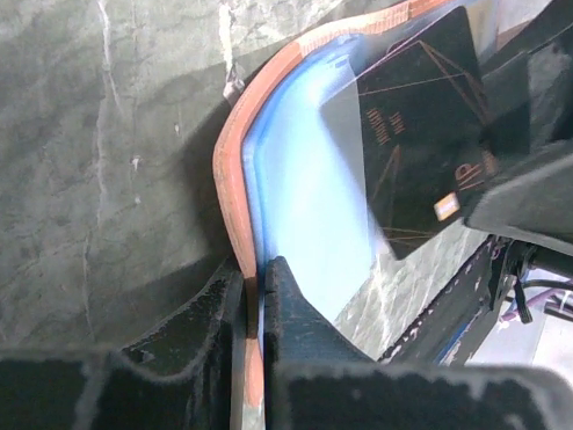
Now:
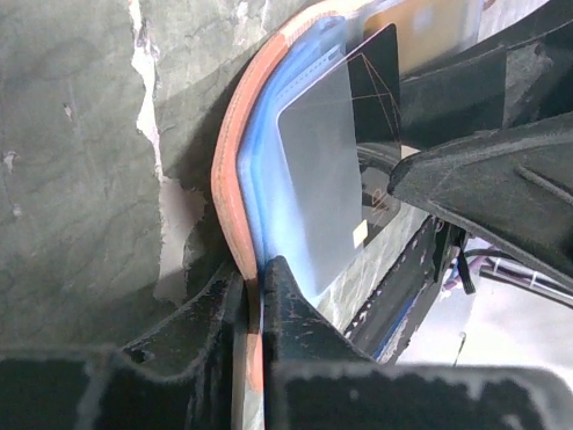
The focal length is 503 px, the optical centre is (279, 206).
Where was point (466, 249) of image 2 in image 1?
[525, 279]
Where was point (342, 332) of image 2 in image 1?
[390, 344]
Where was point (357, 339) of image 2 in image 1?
[407, 354]
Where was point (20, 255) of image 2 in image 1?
[140, 235]
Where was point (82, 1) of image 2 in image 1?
[196, 53]
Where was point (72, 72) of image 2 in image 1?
[185, 103]
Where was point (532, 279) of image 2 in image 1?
out of view
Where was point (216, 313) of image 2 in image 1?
on the gripper
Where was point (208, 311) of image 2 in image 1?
on the gripper
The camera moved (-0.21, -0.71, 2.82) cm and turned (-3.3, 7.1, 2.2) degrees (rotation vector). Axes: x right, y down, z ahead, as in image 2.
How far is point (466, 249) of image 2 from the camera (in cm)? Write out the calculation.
In image 1: (525, 279)
Lens distortion: small
Without the rotation = (525, 279) rotated by (3.3, -7.1, -2.2) degrees = (453, 239)
Parallax in x = 453 - 466 = -13 px
Pixels from centre = 453 - 279 = 174 px
Depth = (focal length · move right - pixels from centre · move ahead) / parallax = (503 · (-0.21) - 174 · 2.82) / (-13) = (-105.63 - 490.68) / (-13) = -596.31 / (-13) = 45.9 cm
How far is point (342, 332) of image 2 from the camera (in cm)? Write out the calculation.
In image 1: (390, 344)
Lens distortion: small
Without the rotation = (390, 344) rotated by (3.3, -7.1, -2.2) degrees = (329, 308)
Parallax in y = 308 - 332 = -24 px
Pixels from centre = 308 - 206 = 102 px
Depth = (focal length · move down - pixels from centre · move ahead) / parallax = (503 · (-0.71) - 102 · 2.82) / (-24) = (-357.13 - 287.64) / (-24) = -644.77 / (-24) = 26.9 cm
